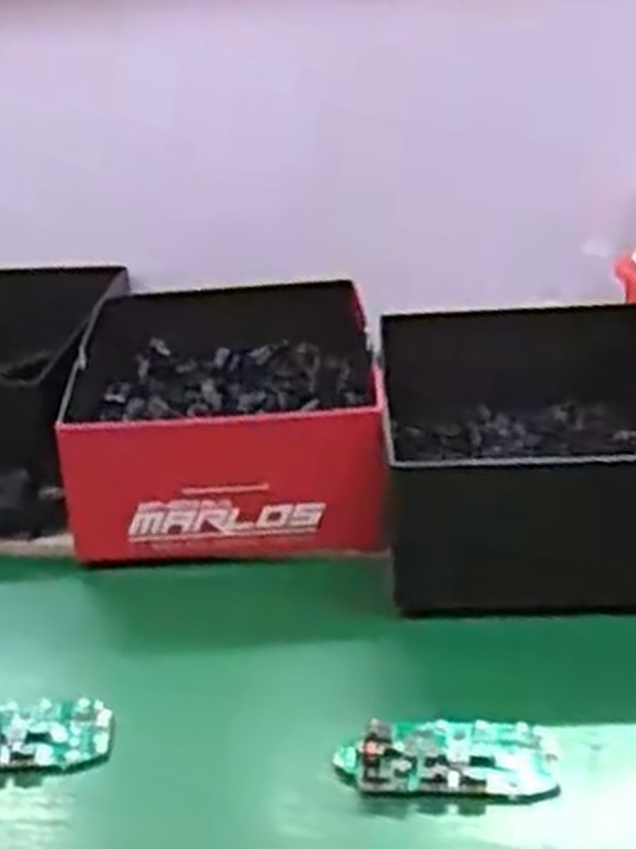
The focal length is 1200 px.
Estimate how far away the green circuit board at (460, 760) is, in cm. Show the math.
Edge pixels: (333, 754), (556, 766)
True span ≈ 10.2 cm
Span in the image = √((556 − 333)² + (766 − 754)²) = 223 px
Depth = focal length × true span / span in the image = 1200 × 10.2 / 223 = 54.9 cm
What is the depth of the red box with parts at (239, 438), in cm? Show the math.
Edge pixels: (55, 428), (383, 428)
True span ≈ 22.1 cm
Span in the image = 383 − 55 = 328 px
Depth = focal length × true span / span in the image = 1200 × 22.1 / 328 = 80.9 cm
